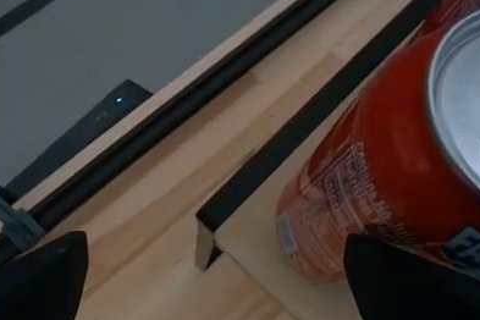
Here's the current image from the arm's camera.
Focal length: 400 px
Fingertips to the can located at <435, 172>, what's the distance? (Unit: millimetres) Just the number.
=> 55
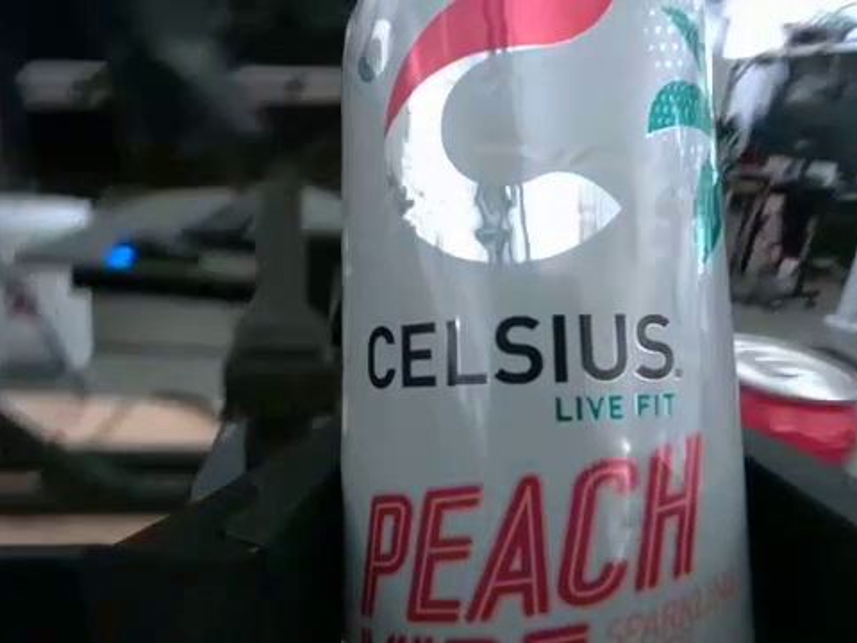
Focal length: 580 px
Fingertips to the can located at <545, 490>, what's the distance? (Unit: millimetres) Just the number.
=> 45
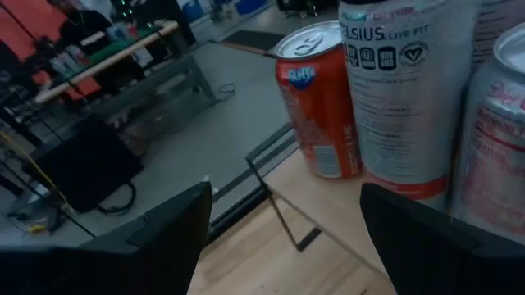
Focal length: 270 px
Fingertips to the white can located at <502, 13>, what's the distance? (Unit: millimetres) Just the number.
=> 144
